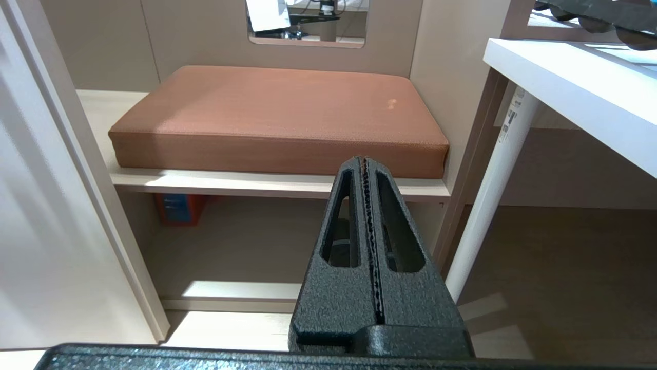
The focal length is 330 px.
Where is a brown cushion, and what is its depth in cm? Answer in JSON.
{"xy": [229, 118], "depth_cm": 69.9}
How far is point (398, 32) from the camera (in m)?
0.957
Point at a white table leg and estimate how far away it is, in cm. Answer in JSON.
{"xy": [523, 104], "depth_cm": 48.1}
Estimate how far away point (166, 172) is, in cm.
69.1
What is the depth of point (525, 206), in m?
1.315
